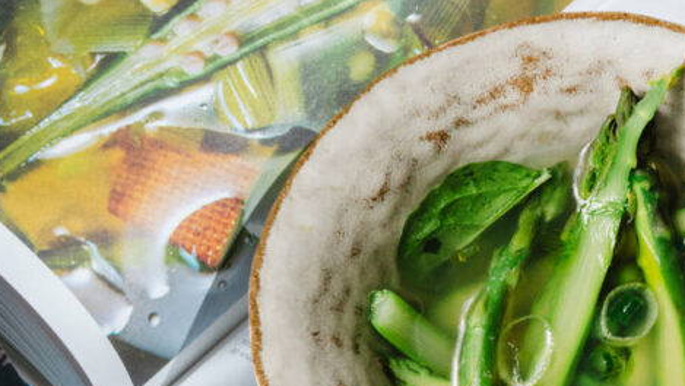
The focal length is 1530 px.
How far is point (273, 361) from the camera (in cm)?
39.5
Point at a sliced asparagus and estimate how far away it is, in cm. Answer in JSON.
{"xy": [593, 231], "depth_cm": 42.7}
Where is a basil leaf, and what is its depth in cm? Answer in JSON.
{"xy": [462, 212], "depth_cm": 43.3}
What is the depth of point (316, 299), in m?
0.407
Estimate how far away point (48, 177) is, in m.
0.483
